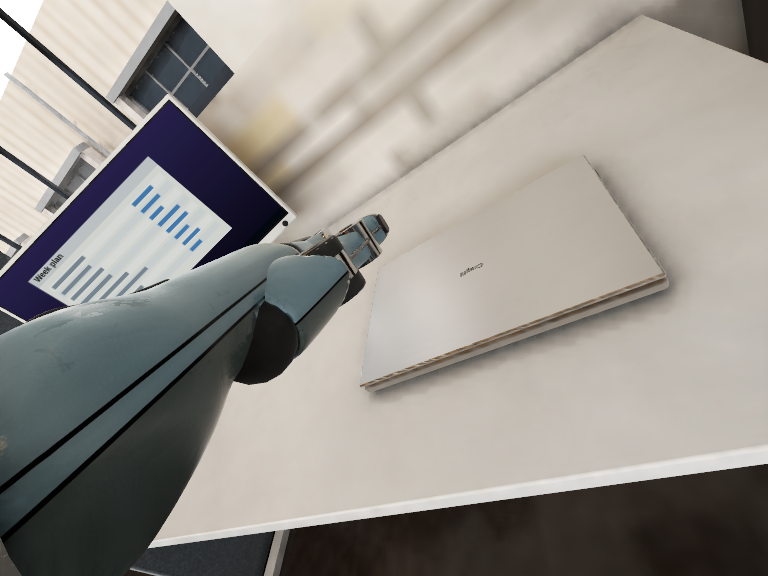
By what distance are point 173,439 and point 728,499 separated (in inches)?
41.70

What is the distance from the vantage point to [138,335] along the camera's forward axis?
6.5 cm

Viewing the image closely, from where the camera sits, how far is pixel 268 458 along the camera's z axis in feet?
1.710

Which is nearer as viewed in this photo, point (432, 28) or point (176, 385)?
point (176, 385)

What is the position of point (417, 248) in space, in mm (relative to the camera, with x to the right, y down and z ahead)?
(52, -61, 572)

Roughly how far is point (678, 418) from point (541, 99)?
600mm

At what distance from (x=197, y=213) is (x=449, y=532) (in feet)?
3.432

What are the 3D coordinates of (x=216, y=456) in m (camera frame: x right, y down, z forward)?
(-0.278, 0.280, 0.617)

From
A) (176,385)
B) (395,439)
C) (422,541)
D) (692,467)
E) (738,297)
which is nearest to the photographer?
(176,385)

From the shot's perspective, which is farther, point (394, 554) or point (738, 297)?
point (394, 554)

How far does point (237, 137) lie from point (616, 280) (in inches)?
32.65

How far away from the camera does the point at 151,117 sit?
68.3 cm

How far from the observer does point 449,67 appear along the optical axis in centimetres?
71.8

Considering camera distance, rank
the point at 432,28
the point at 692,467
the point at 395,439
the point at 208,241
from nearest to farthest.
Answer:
the point at 692,467 → the point at 395,439 → the point at 432,28 → the point at 208,241

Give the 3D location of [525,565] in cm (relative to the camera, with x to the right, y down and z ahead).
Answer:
(33.5, 65.7, 87.9)

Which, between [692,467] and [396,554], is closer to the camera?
[692,467]

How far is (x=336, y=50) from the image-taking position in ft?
2.347

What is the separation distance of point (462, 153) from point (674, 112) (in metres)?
0.361

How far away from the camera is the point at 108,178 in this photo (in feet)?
2.290

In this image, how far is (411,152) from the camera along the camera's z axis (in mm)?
840

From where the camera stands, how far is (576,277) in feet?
1.144

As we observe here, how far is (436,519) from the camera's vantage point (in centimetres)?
108.4

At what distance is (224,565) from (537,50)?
5.683ft
